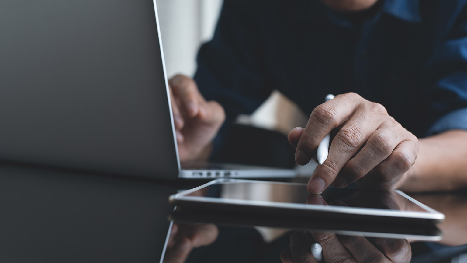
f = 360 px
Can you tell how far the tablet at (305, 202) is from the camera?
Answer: 29.3 centimeters, roughly.
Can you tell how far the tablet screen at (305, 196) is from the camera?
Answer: 32.9 centimeters, roughly.
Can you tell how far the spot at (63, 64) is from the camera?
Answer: 40.3 centimeters, roughly.
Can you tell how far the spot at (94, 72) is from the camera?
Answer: 39.0 centimeters, roughly.
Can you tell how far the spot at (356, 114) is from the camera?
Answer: 40.0 centimeters, roughly.
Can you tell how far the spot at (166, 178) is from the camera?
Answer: 45.0 centimeters, roughly.
